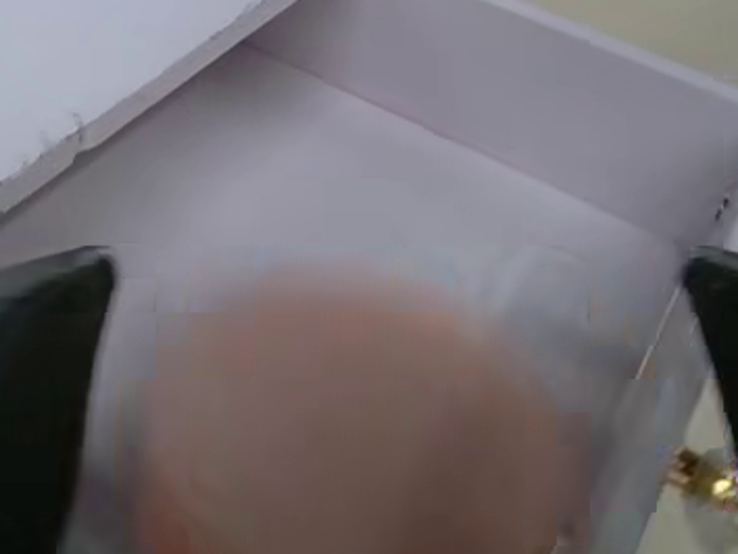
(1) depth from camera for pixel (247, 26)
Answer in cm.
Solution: roughly 15.7 cm
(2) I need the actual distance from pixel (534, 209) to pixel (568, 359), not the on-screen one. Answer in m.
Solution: roughly 0.041 m
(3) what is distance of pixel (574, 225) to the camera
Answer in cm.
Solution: roughly 19.1 cm
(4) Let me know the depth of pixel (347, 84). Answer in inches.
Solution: roughly 8.2 in
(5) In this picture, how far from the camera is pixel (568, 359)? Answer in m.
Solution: roughly 0.167 m
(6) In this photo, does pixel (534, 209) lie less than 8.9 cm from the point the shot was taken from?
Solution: no
